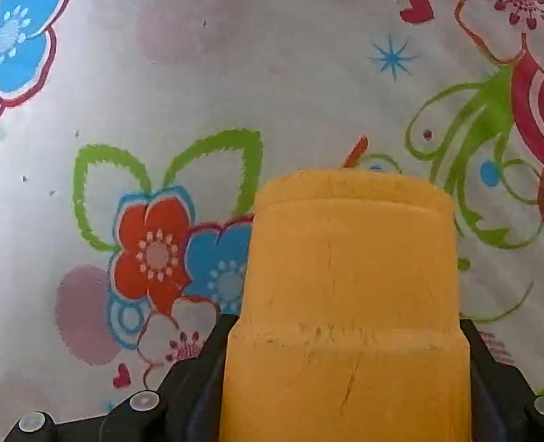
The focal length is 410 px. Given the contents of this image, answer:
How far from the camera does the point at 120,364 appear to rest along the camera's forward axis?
14.1cm

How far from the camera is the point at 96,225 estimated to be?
0.480ft

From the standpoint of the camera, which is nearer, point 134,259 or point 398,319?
point 398,319

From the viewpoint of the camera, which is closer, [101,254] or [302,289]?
[302,289]

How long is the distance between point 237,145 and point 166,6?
0.07 meters

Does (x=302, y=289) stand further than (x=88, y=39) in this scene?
No

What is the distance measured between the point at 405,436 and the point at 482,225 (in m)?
0.09

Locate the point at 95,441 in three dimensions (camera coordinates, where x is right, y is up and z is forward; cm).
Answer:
(-4.1, -4.7, 7.3)

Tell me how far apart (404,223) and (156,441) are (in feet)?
0.23

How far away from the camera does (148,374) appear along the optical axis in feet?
0.46

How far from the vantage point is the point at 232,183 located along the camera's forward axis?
14.2 cm

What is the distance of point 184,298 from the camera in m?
0.14

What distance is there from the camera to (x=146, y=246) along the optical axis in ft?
0.47

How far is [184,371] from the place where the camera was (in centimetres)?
9.2

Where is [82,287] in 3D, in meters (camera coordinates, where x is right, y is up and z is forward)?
(-0.075, -0.026, 0.145)

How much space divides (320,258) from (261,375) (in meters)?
0.03

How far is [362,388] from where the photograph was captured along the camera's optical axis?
0.07m

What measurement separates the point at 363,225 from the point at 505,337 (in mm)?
89

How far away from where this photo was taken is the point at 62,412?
14.3 cm

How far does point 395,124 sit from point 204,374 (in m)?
0.10

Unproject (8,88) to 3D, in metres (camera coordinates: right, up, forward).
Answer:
(-0.130, 0.062, 0.158)
